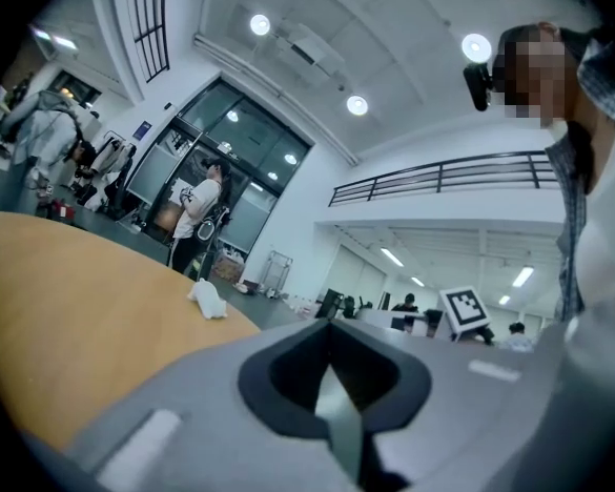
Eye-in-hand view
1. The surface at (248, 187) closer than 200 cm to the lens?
no
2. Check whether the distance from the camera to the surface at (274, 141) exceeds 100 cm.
yes
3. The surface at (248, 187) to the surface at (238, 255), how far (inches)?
51.7
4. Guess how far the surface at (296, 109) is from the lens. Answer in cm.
275.2
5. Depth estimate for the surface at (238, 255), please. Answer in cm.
277.6
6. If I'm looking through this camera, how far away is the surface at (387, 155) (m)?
2.858
